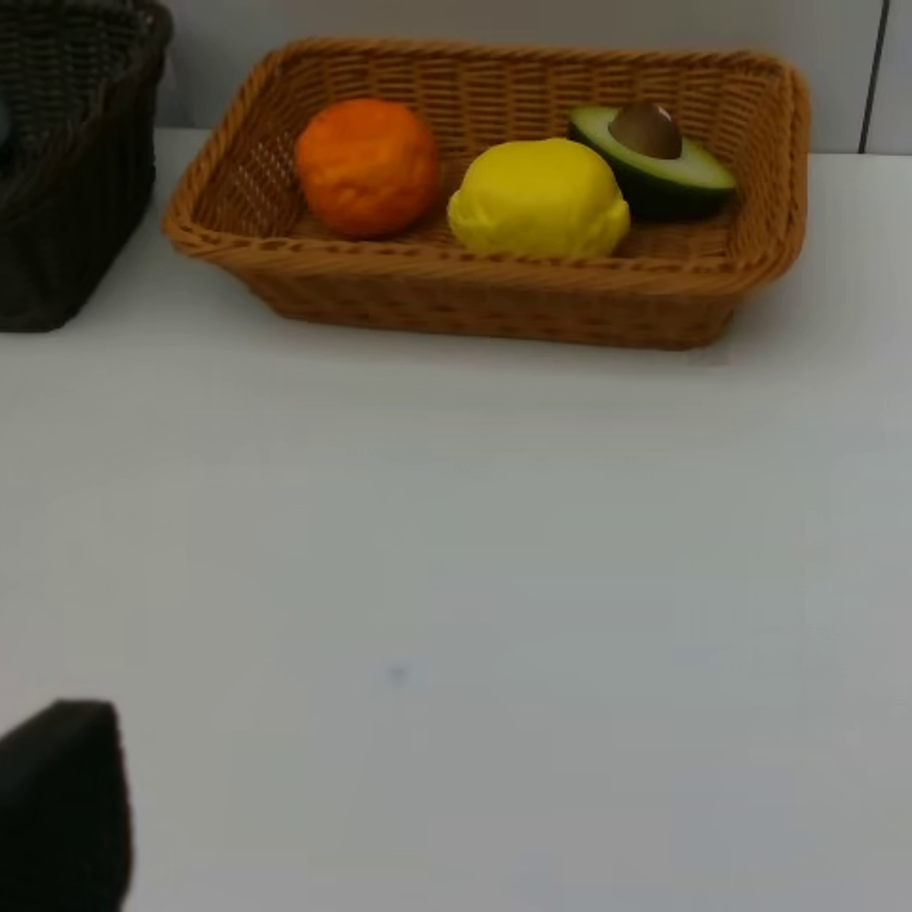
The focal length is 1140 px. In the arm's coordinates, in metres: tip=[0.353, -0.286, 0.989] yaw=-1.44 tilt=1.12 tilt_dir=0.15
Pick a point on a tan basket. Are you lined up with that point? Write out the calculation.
Tan basket: pixel (496, 303)
Going straight down, the gripper lands: below the image
Offset right in the image ≈ -0.034 m
Offset up in the image ≈ 0.354 m
Image right, in the arm's axes = (cos(yaw), sin(yaw)) = (cos(-1.44), sin(-1.44)) = (0.130, -0.991)
Image up, in the arm's axes = (-sin(yaw), cos(yaw)) = (0.991, 0.130)
Move = offset right · image right + offset up · image up = -0.034 · (0.130, -0.991) + 0.354 · (0.991, 0.130) = (0.346, 0.080) m
Goal = tip + move = (0.353, -0.286) + (0.346, 0.080) = (0.699, -0.206) m
Distance to move = √(0.346² + 0.080²) = 0.355 m
Lined up (within 0.02 m)? 0.355 ≥ 0.02, so no
